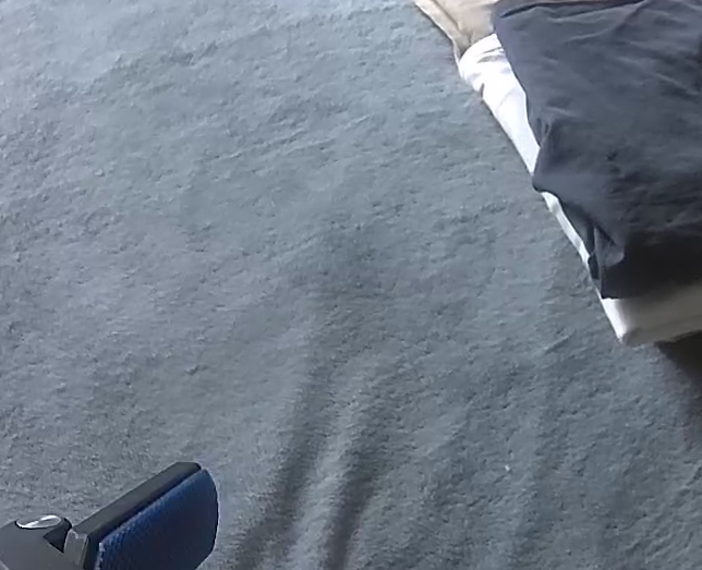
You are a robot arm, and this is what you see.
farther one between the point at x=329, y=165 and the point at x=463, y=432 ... point at x=329, y=165
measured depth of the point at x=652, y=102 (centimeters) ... 47.3
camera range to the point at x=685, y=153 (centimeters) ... 44.2
